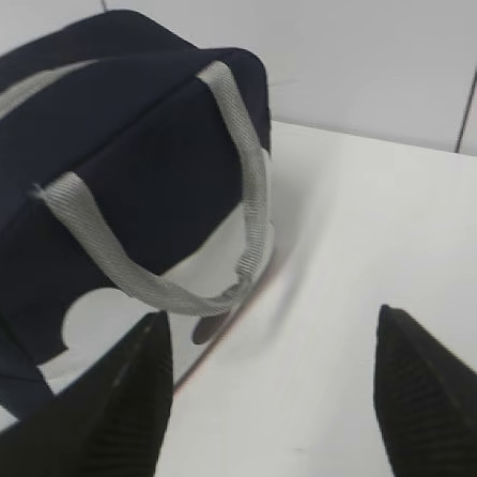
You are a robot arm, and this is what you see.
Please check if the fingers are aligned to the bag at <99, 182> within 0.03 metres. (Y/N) N.
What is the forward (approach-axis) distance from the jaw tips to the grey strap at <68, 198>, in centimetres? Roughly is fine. Around 12 centimetres to go.
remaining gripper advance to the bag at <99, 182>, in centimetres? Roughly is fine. Roughly 14 centimetres.
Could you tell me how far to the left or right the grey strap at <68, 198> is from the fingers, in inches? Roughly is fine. Probably 3 inches to the left.
